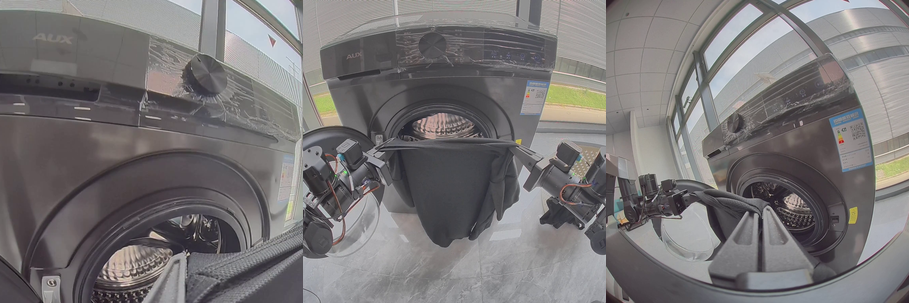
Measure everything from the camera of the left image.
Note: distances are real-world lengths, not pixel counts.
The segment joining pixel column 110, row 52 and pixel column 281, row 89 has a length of 171 centimeters.
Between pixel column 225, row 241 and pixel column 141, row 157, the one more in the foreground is pixel column 141, row 157.
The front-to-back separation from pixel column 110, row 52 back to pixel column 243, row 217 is 10 centimeters.
